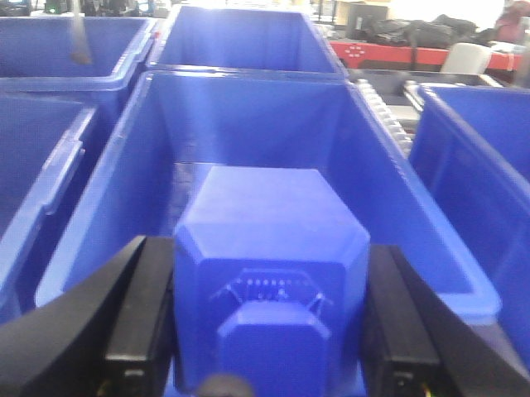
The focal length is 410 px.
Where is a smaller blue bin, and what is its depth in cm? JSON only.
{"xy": [228, 40], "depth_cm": 105.4}
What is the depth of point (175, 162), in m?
0.730
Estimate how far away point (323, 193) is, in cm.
11.0
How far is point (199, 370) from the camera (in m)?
0.089
